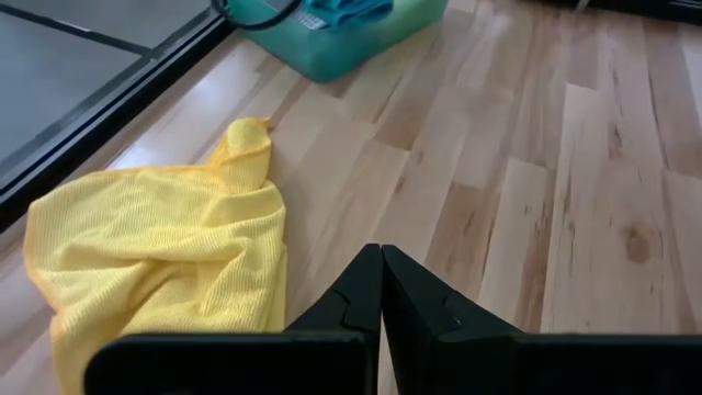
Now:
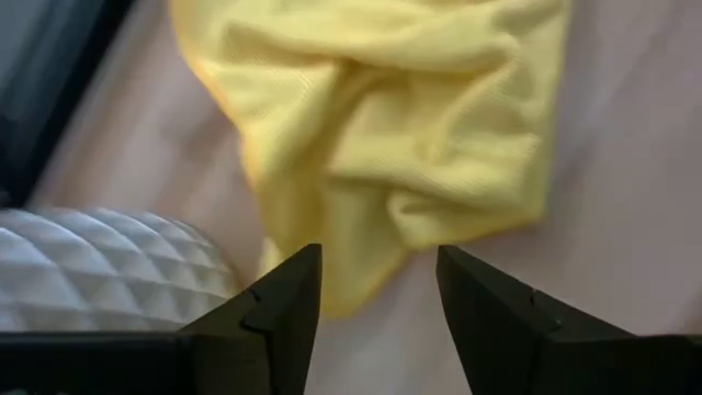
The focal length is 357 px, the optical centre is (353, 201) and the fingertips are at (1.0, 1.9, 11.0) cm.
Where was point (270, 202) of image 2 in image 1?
[68, 357]
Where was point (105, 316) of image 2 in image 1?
out of view
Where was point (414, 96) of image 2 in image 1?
[197, 278]
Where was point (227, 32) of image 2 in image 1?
[68, 250]
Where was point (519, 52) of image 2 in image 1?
[250, 244]
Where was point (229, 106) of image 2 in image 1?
[55, 299]
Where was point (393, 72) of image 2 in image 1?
[185, 265]
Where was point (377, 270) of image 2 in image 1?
out of view
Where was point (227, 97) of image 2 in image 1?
[55, 292]
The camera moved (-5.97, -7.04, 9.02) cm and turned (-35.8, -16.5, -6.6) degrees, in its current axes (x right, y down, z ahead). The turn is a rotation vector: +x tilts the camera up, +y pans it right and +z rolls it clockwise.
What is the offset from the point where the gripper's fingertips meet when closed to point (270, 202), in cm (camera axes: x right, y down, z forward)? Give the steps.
In image 1: (68, 357)
Lens distortion: small
With the camera's turn undone = (68, 357) rotated by (35.8, 16.5, 6.6) degrees = (215, 95)
Shift in y = 95 - 202 = -107 px
Pixels from centre = 95 - 201 = -106 px
Depth = (focal length × move down - pixels from centre × move ahead) / shift = (357 × (-7.04) - (-106) × 9.02) / (-107) = (-2513.28 - (-956.12)) / (-107) = -1557.16 / (-107) = 14.6 cm
Right of the camera = (x - centre x) × depth / focal length = (270 - 353) × 14.6 / 357 = -3.4 cm
Down from the camera = (y - centre y) × depth / focal length = (202 - 201) × 14.6 / 357 = 0.0 cm
From the fingertips = (right, down, depth) - fingertips = (-3.4, 0.0, 14.6) - (1.0, 1.9, 11.0) = (-4.4, -1.9, 3.6) cm
Between the fingers? no
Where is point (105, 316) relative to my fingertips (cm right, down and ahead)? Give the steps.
In image 1: out of view, so can't triangulate
Depth by eye ≈ 12.2 cm
Right of the camera = (x - centre x) × depth / focal length = (105 - 353) × 12.2 / 357 = -8.5 cm
Down from the camera = (y - centre y) × depth / focal length = (316 - 201) × 12.2 / 357 = 3.9 cm
From the fingertips = (right, down, depth) - fingertips = (-8.5, 3.9, 12.2) - (1.0, 1.9, 11.0) = (-9.5, 2.0, 1.2) cm
Between the fingers? no
